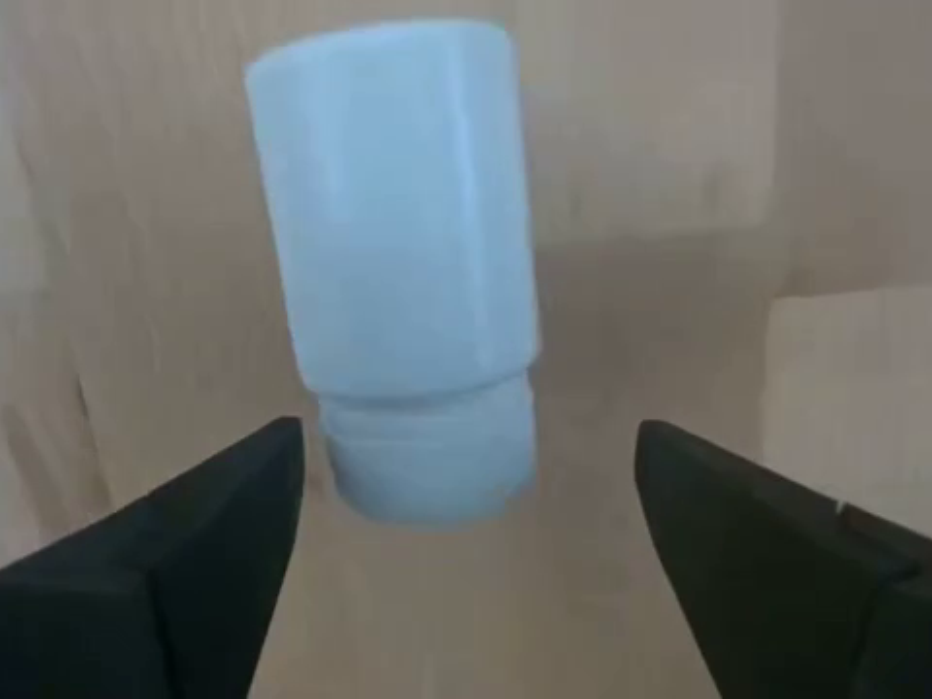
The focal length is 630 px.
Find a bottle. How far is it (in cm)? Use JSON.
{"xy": [383, 99], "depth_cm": 8.2}
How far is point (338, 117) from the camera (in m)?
0.08
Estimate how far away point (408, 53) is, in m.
0.08
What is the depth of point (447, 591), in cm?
13.9
